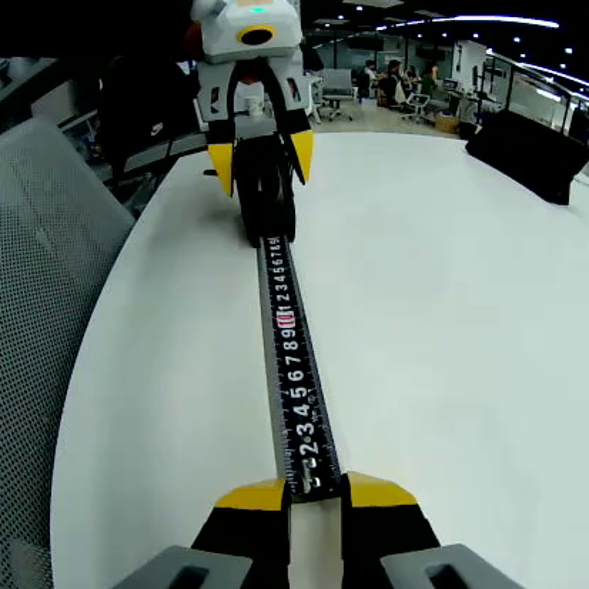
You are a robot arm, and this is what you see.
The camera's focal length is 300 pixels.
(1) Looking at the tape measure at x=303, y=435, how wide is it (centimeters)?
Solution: 2.7 cm
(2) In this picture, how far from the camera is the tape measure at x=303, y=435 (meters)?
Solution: 0.131 m
